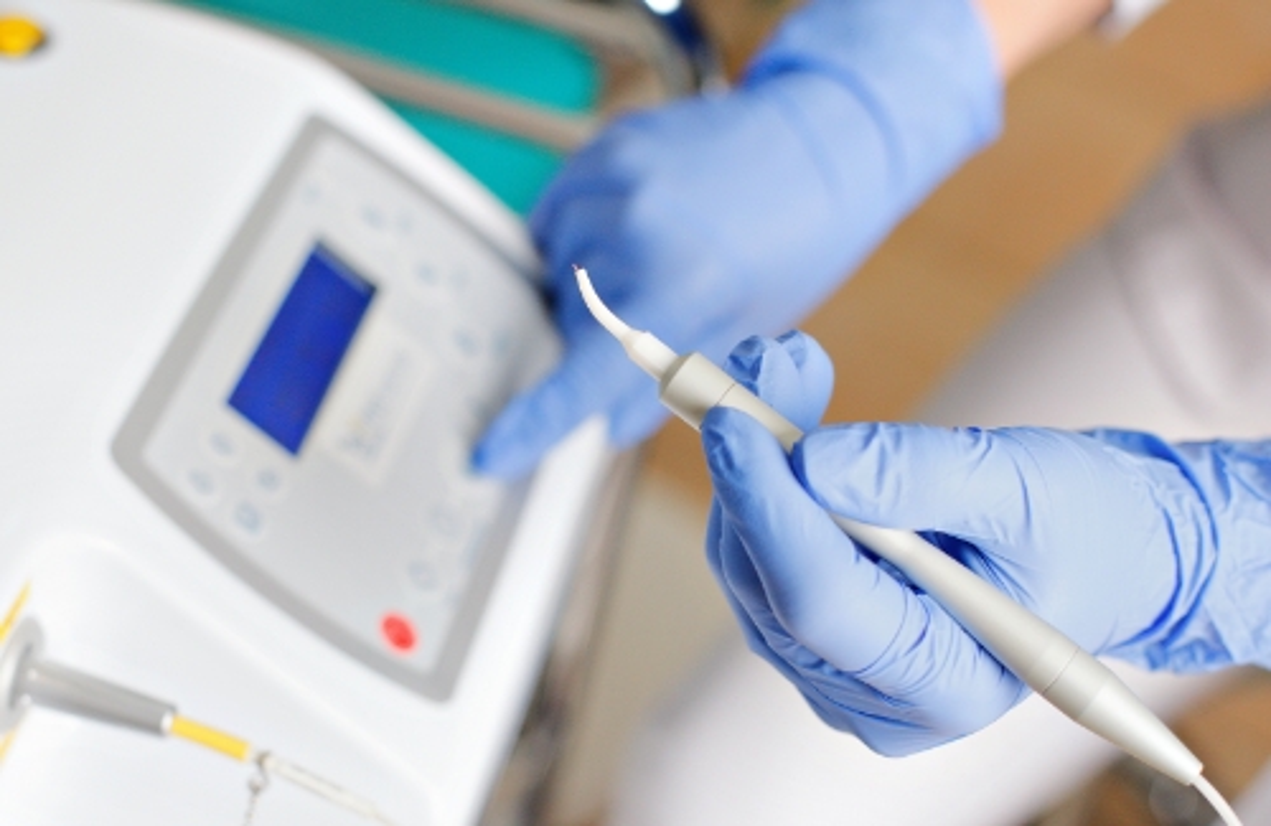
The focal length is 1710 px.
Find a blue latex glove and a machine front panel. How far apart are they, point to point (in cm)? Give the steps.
Blue latex glove: pixel (992, 522), depth ≈ 38.9 cm
Machine front panel: pixel (349, 407), depth ≈ 49.4 cm
Difference in the image plane ≈ 16.6 cm
Depth difference = 49.4 - 38.9 = 10.5 cm
Distance = sqrt(difference in the image plane^2 + depth difference^2) = sqrt(16.6^2 + 10.5^2) = 19.6 cm
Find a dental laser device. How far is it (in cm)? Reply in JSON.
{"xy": [941, 578], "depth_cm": 36.1}
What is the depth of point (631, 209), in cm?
55.8
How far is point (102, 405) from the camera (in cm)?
43.2
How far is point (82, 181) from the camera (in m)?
0.464
